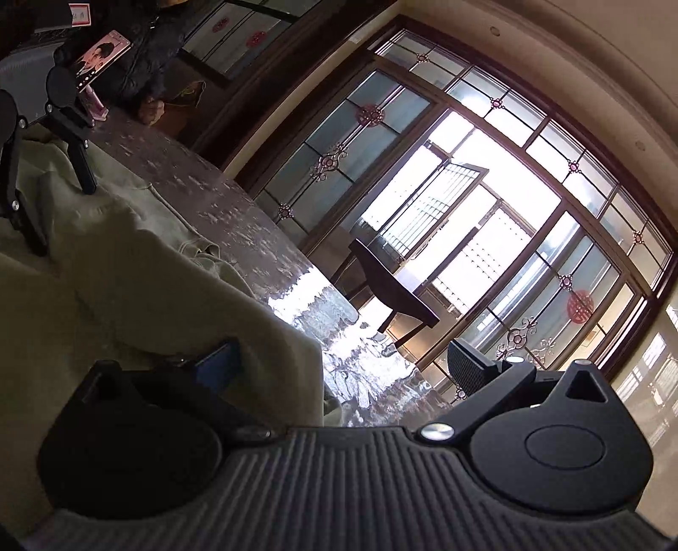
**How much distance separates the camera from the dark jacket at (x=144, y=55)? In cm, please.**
61.9 centimeters.

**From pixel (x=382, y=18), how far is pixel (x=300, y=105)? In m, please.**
1.350 meters.

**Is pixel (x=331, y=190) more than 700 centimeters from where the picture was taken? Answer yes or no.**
No.

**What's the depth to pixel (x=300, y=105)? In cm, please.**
285.2 centimeters.

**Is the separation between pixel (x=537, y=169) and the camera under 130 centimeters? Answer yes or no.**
No.

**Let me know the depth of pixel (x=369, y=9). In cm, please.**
252.0 centimeters.

